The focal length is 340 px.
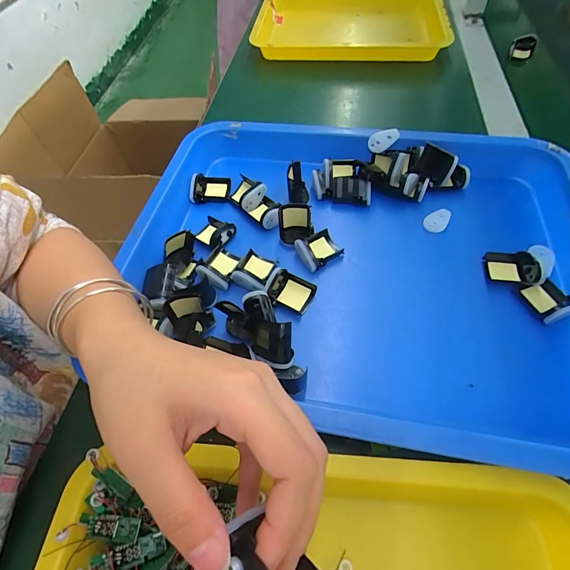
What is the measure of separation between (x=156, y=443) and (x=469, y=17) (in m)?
0.842

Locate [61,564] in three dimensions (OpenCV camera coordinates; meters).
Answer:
(-0.133, 0.166, 0.201)

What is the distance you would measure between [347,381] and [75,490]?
20.1cm

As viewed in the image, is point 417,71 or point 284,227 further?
point 417,71

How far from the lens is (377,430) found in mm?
222

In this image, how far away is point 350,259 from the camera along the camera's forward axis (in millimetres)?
345

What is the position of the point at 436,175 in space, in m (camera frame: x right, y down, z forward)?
(0.167, -0.121, 0.374)

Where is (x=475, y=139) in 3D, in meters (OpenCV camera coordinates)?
(0.210, -0.160, 0.374)

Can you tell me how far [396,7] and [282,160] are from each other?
1.513ft

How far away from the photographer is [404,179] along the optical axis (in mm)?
361

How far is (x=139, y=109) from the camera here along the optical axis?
1.135 meters

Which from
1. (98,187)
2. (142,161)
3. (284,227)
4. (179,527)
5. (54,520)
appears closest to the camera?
(179,527)

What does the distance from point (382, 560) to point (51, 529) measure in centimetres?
20.3

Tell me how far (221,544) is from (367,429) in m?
0.128

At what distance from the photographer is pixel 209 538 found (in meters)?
0.118

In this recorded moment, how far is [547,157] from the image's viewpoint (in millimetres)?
362

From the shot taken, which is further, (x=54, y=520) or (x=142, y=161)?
(x=142, y=161)

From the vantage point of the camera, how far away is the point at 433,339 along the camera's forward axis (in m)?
0.293

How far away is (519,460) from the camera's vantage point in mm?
209

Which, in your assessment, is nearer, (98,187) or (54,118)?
(98,187)

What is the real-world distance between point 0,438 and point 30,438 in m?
0.026

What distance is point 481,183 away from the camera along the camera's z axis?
38.7cm

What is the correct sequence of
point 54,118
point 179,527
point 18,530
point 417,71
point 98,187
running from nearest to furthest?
1. point 179,527
2. point 18,530
3. point 417,71
4. point 98,187
5. point 54,118
